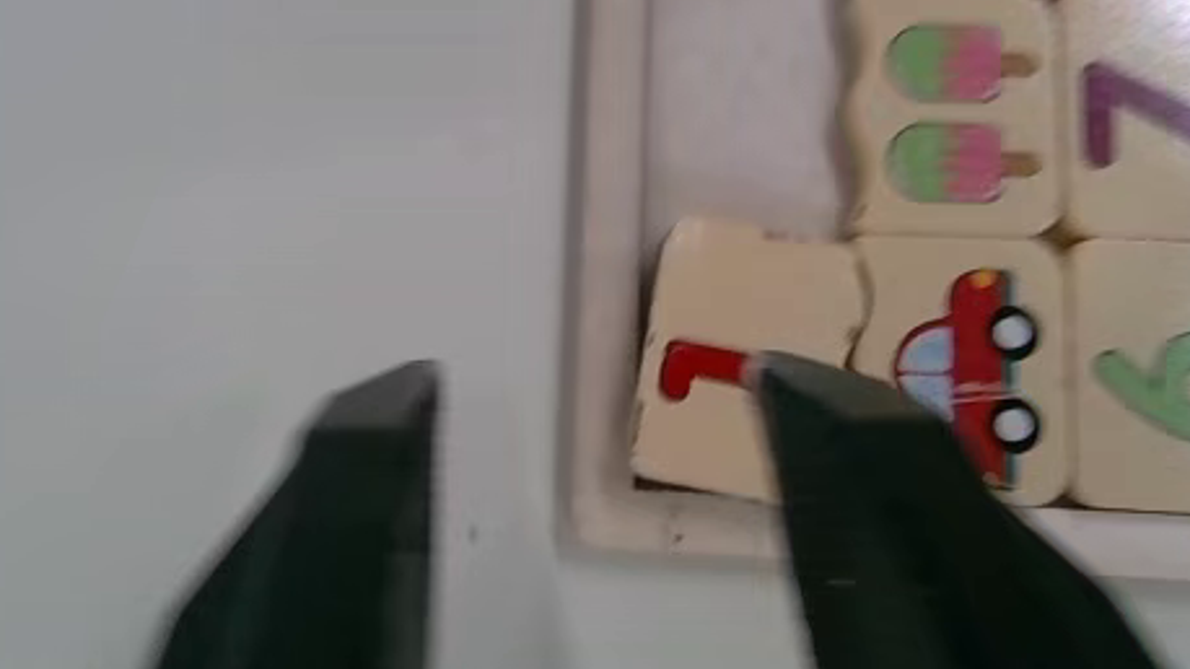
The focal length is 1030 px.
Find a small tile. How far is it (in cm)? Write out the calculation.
Location: (1180, 322)
Endpoints: (1183, 243), (1186, 510)
Span in pixels = sqrt((1186 - 1183)^2 + (510 - 243)^2) = 267 px
Real span: about 3.5 cm
Depth = focal length * real span / span in pixels = 1030 * 3.5 / 267 = 13.5 cm
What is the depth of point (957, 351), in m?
0.134
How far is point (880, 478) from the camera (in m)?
0.074
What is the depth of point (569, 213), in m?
0.143
